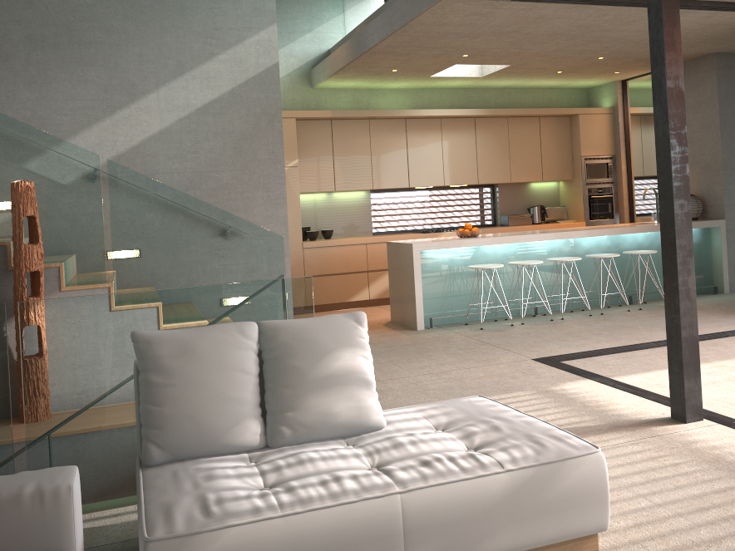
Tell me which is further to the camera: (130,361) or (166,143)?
(166,143)

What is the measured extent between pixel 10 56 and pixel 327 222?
183 inches

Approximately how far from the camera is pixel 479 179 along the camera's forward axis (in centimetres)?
1026

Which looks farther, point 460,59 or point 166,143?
point 460,59

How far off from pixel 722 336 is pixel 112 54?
5980mm

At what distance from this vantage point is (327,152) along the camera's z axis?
31.3ft

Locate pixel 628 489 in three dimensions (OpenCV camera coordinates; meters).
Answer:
(1.15, 0.94, 3.31)

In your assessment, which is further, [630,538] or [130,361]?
[130,361]

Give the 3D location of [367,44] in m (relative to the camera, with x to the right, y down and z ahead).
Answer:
(-0.01, -2.41, 7.50)

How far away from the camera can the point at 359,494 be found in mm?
2421

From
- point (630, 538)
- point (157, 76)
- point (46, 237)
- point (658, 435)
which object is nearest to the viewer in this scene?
point (630, 538)

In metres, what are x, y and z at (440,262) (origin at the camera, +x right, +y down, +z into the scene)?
(0.78, -0.14, 7.87)

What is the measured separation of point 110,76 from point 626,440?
524 cm

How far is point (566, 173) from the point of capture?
10695 millimetres

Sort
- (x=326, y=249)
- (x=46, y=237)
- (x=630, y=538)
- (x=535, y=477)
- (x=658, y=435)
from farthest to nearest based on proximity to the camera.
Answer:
(x=326, y=249) > (x=46, y=237) > (x=658, y=435) > (x=630, y=538) > (x=535, y=477)

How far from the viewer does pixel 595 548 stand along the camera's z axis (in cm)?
272

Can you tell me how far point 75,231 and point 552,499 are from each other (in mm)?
4017

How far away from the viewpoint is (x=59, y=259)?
532 cm

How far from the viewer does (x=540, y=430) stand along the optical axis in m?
2.89

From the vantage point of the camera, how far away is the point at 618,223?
10.8 m

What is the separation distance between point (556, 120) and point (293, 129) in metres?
4.01

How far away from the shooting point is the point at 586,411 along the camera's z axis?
14.7ft

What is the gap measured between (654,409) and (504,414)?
1721 mm
